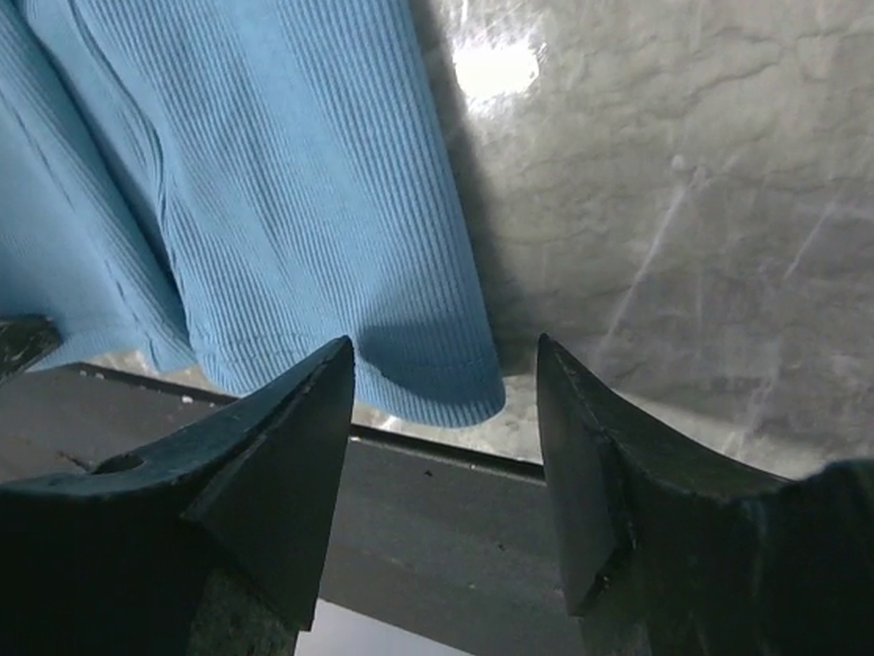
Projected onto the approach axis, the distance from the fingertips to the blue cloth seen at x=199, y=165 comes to 4 centimetres.
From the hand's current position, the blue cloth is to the left.
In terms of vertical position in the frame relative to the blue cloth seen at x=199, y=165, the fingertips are further down.
